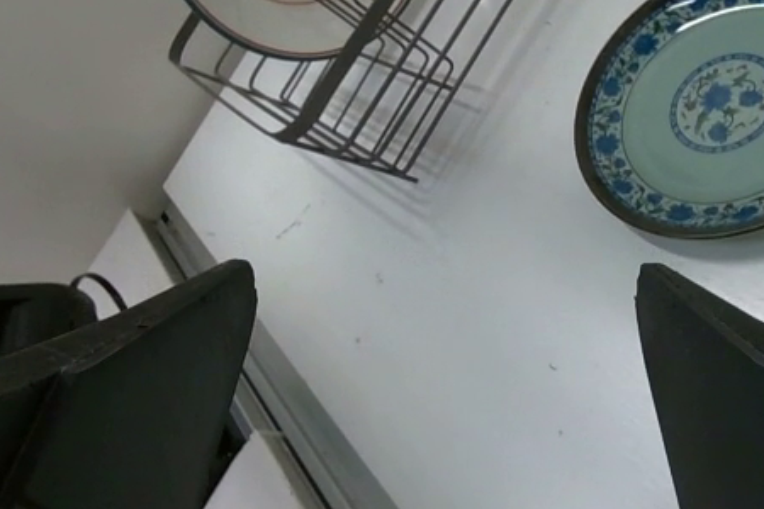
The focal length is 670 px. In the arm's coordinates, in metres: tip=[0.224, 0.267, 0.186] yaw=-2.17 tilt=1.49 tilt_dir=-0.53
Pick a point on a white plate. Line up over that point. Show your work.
White plate: at (255, 0)
Spot straight below the gripper: (727, 430)
Error right in the image ~ -0.232 m
Error up in the image ~ 0.310 m
Image right, in the arm's axes = (cos(yaw), sin(yaw)) = (cos(-2.17), sin(-2.17)) = (-0.564, -0.826)
Image up, in the arm's axes = (-sin(yaw), cos(yaw)) = (0.826, -0.564)
Move = error right * image right + error up * image up = -0.232 * (-0.564, -0.826) + 0.310 * (0.826, -0.564) = (0.387, 0.017) m
Target = tip + move = (0.224, 0.267) + (0.387, 0.017) = (0.611, 0.284) m
Distance to move = sqrt(0.387**2 + 0.017**2) = 0.387 m
Lined up to begin with (within 0.02 m)? 0.387 >= 0.02, so no
